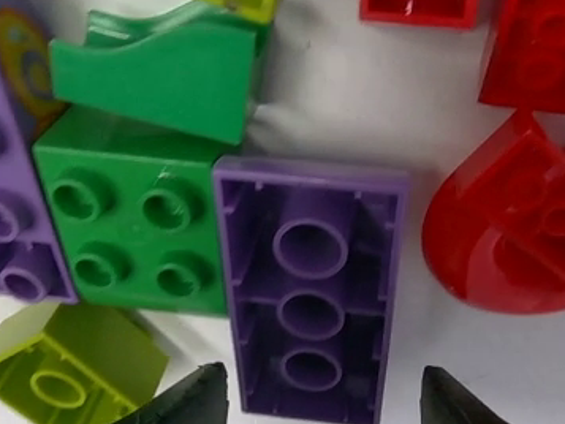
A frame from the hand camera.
Prompt: If the image is given a quarter turn counterclockwise, would the small dark green lego at pixel (181, 68) end up below or above the purple lego at pixel (310, 230)?
Response: Below.

Prompt: To keep the purple lego at pixel (310, 230) from colliding with the small dark green lego at pixel (181, 68), which sideways direction in the image should it not be moved, left or right?
Response: Left.

